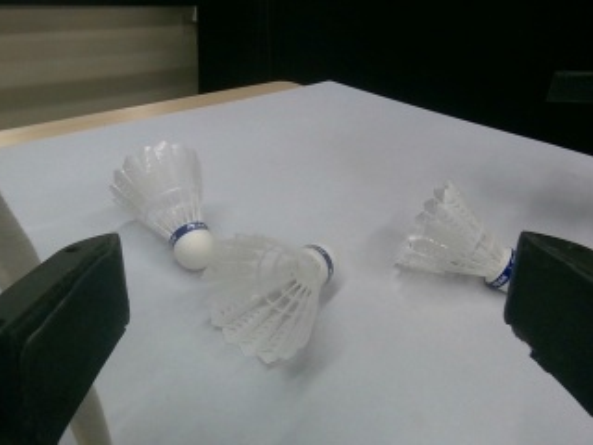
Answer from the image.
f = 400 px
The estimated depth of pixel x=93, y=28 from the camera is 1.301 metres.
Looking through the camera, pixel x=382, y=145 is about 0.458 metres away.
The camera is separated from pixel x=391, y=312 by 0.237 metres.
